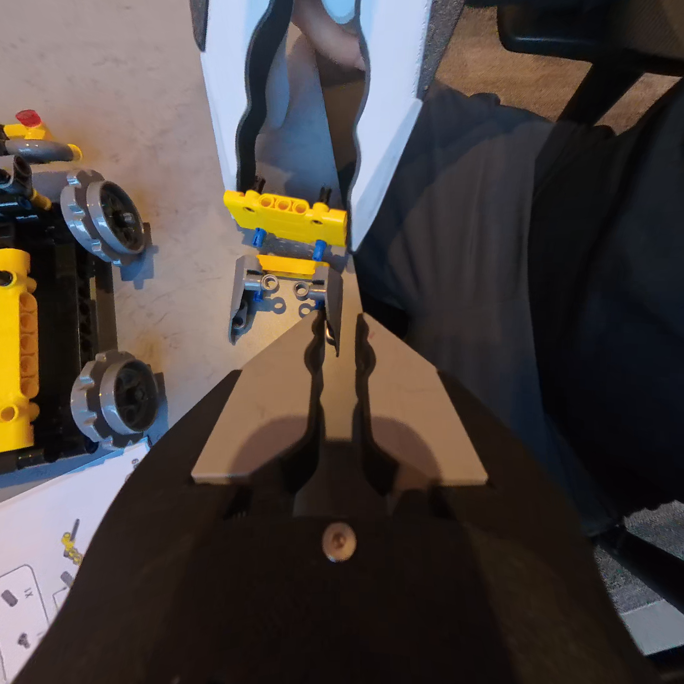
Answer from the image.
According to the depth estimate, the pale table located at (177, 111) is 16.5 centimetres from the camera.
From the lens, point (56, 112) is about 15.6 centimetres away.
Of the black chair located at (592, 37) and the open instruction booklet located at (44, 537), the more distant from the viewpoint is the black chair.
